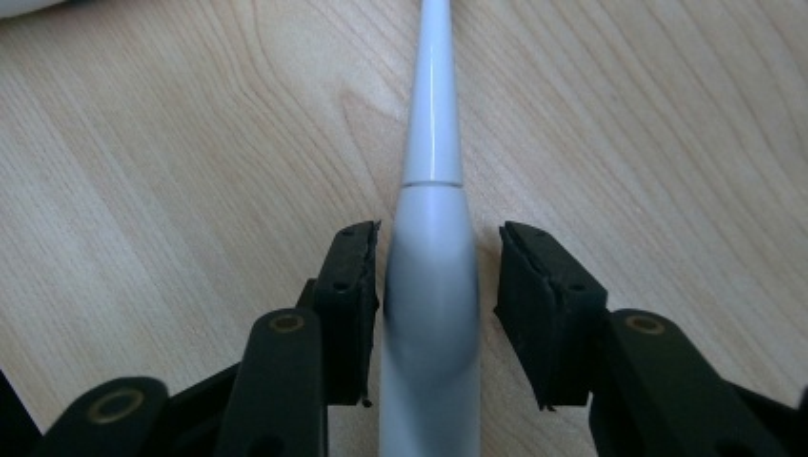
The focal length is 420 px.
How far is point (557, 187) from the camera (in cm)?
11.7
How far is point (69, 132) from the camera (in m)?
0.12
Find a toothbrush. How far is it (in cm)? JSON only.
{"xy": [429, 347], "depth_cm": 8.3}
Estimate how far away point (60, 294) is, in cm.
12.1
